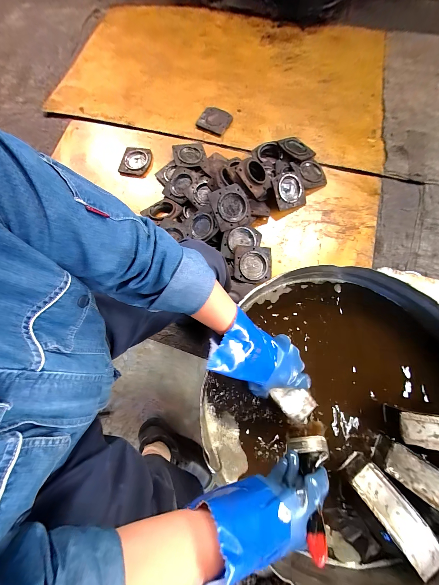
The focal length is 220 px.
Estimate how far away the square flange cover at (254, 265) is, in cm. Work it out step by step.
Opposite edges: (233, 265), (271, 265)
Real size ≈ 14.5 cm
Size in the image = 271 − 233 = 38 px
Depth = focal length × real size ÷ size in the image = 220 × 14.5 ÷ 38 = 83.9 cm
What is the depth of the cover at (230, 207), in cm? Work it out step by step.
Opposite edges: (224, 186), (236, 227)
Real size ≈ 16.2 cm
Size in the image = √((236 − 224)² + (227 − 186)²) = 43 px
Depth = focal length × real size ÷ size in the image = 220 × 16.2 ÷ 43 = 82.9 cm
